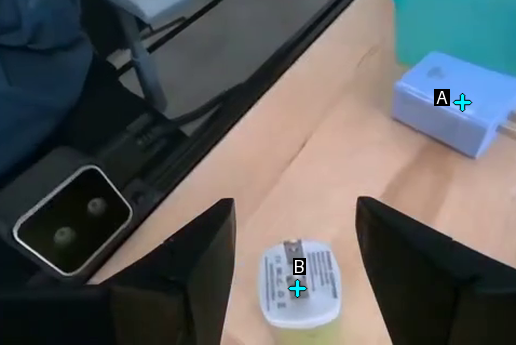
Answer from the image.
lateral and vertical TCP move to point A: right: 0.094 m, up: 0.014 m
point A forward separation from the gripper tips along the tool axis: 0.090 m
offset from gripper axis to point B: left: 0.000 m, down: 0.034 m
